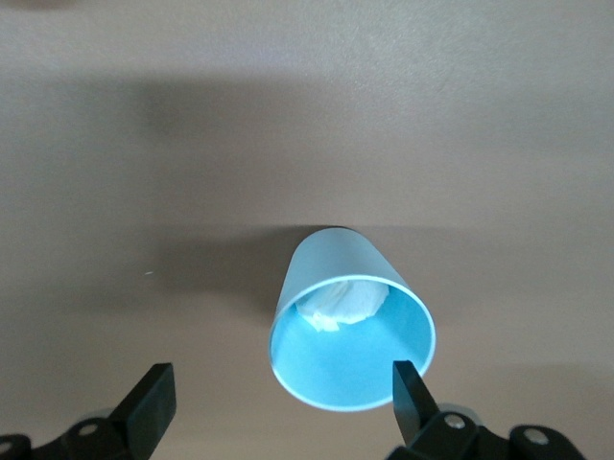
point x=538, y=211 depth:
23 centimetres
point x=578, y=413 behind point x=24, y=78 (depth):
11 centimetres
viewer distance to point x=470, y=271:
25 centimetres
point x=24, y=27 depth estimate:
18 centimetres
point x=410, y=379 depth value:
13 centimetres
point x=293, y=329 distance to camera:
22 centimetres
